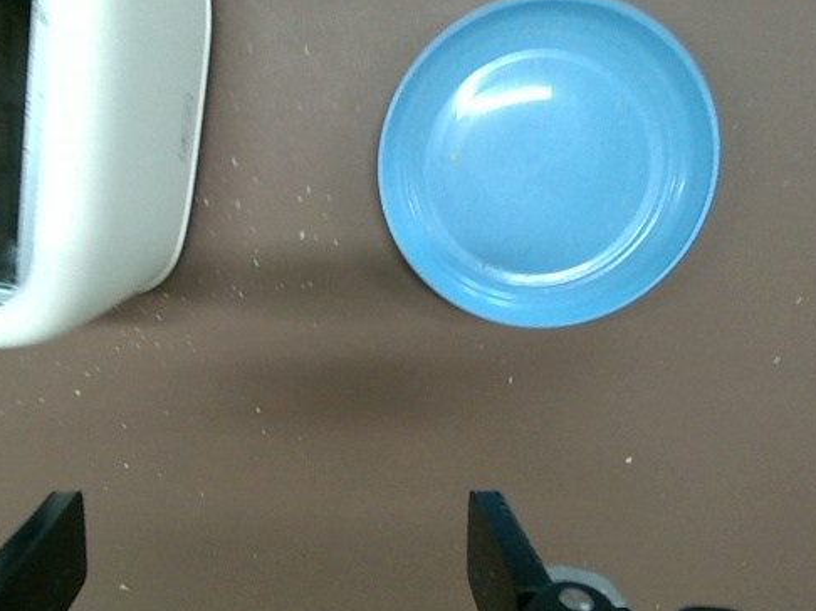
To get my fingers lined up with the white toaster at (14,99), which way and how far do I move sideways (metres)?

left: 0.132

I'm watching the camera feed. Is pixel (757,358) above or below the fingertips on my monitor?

above

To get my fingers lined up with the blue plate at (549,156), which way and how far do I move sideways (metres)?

right: 0.153

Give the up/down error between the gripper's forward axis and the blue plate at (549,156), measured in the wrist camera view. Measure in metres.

up: 0.104

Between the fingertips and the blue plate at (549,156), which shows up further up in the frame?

the blue plate at (549,156)

